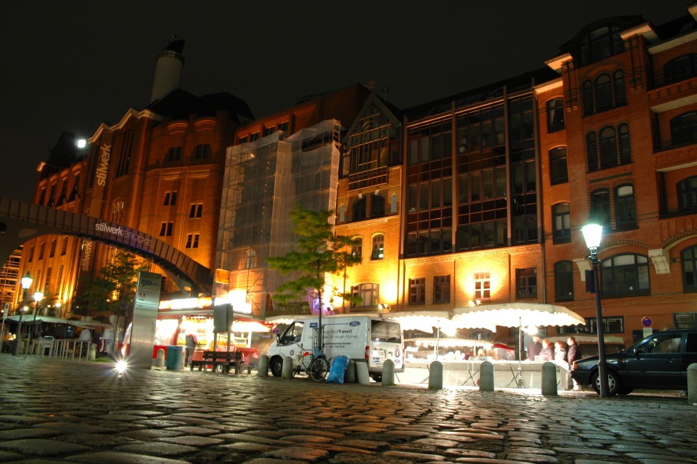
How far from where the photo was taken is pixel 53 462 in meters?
2.82

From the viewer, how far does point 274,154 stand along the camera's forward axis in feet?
148

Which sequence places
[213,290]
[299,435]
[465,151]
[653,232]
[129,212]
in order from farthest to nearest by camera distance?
[129,212]
[213,290]
[465,151]
[653,232]
[299,435]

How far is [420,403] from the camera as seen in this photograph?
10.2 metres

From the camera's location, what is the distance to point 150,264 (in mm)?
47625

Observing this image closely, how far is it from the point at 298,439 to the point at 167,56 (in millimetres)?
71527

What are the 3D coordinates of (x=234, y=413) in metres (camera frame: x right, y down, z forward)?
(-1.24, 1.98, 6.20)

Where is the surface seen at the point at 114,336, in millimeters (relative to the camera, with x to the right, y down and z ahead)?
(-13578, 6071, 33031)

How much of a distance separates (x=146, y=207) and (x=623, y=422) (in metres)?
53.4

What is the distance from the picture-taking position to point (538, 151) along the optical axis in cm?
3212

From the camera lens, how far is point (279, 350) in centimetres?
2252

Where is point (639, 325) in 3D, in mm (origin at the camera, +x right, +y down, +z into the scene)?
(13380, 4294, 26156)

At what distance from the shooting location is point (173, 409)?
6.25 metres

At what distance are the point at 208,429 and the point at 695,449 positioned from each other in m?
4.28

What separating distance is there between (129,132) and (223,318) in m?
47.6

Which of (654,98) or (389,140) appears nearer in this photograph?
(654,98)

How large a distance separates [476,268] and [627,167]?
9.60m

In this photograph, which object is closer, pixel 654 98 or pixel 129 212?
pixel 654 98

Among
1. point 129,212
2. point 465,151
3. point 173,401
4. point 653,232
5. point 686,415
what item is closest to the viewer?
point 173,401

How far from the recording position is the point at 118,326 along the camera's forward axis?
41.2 metres

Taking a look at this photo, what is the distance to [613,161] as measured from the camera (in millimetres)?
29188

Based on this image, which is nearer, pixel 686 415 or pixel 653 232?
pixel 686 415

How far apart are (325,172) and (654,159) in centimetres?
2189
